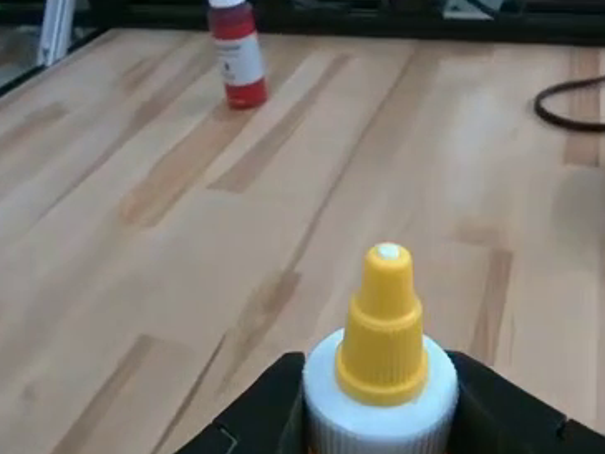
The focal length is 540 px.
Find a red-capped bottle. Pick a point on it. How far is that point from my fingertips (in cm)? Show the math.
Where the fingertips would meet: at (384, 381), depth ~ 10.9 cm
Red-capped bottle: at (232, 28), depth ~ 41.4 cm
Ahead = object depth - fingertip depth = 41.4 - 10.9 = 30.5 cm
Right of the fingertips ~ -8.8 cm
Down from the fingertips ~ -22.0 cm
Distance = sqrt(ahead**2 + right**2 + down**2) = sqrt(30.5**2 + (-8.8)**2 + (-22.0)**2) = 38.6 cm
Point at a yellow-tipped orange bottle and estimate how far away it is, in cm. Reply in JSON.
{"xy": [380, 373], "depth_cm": 8.4}
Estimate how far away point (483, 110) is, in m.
0.42
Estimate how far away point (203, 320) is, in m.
0.28
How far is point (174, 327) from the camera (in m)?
0.28
